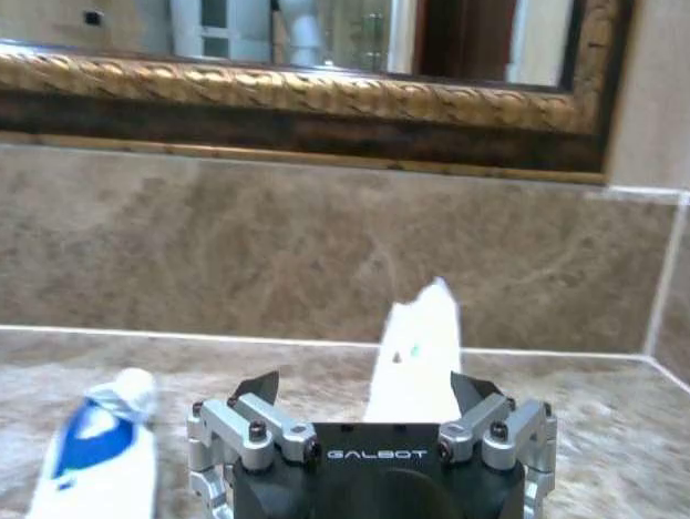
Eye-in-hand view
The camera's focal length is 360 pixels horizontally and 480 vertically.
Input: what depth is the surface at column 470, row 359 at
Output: Around 12.8 inches
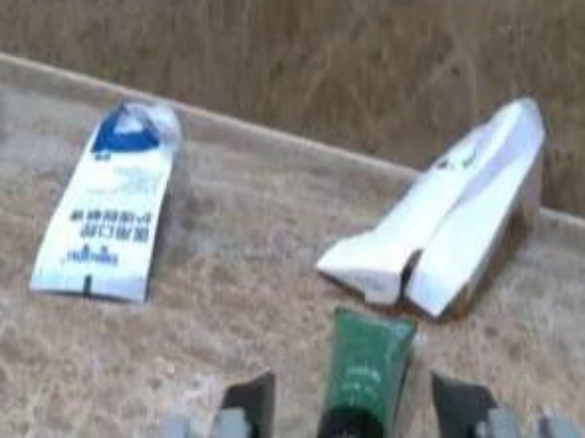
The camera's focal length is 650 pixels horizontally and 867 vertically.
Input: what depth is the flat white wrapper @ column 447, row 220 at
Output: Around 12.8 inches
